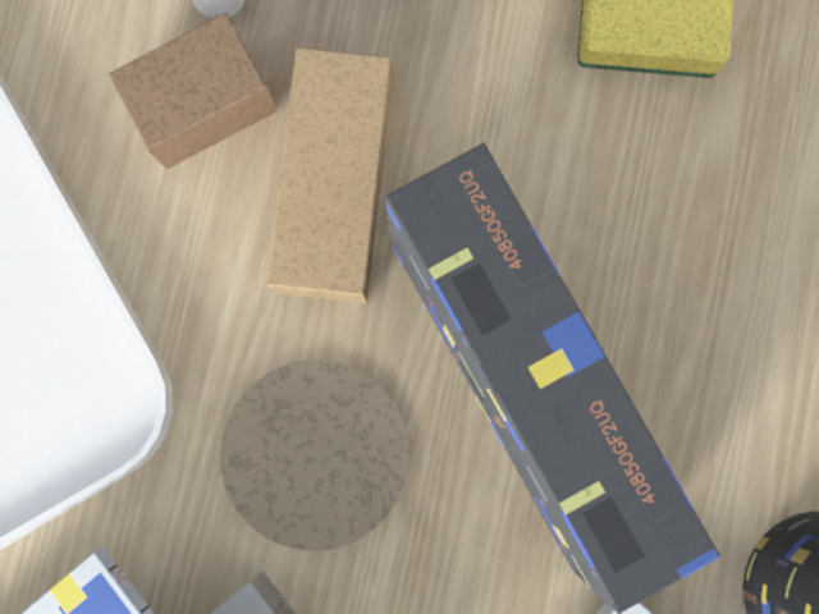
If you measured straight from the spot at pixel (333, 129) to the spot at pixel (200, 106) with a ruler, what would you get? around 6.1cm
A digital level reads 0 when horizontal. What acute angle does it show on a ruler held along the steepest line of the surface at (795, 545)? around 90 deg
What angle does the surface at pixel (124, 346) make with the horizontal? around 0 deg
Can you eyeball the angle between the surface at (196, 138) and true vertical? around 0 deg
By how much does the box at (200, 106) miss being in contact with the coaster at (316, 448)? around 11.1cm
